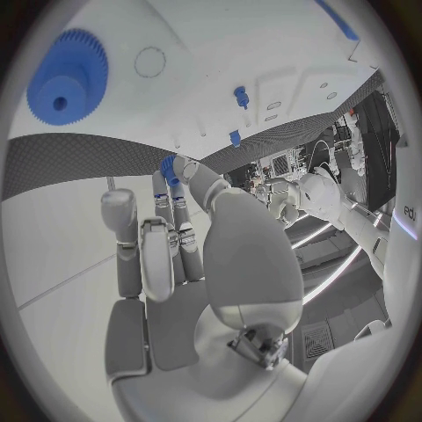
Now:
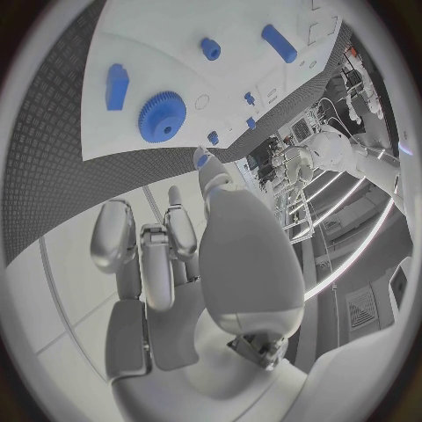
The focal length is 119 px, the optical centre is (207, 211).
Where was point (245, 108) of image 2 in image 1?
[232, 112]
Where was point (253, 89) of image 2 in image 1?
[251, 85]
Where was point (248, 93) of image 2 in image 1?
[241, 88]
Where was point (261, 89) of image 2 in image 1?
[262, 91]
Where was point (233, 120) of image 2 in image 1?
[211, 123]
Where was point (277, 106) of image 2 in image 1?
[271, 131]
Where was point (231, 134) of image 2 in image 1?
[204, 144]
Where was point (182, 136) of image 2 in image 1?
[120, 122]
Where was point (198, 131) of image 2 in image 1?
[149, 121]
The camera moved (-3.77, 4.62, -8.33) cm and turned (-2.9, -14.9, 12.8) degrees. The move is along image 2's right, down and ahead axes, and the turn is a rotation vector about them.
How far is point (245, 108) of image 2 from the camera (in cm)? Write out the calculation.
In image 1: (232, 112)
Lens distortion: too large to triangulate
Estimated depth ≈ 22.1 cm
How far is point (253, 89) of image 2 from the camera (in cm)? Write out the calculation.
In image 1: (251, 85)
Lens distortion: too large to triangulate
Estimated depth ≈ 16.8 cm
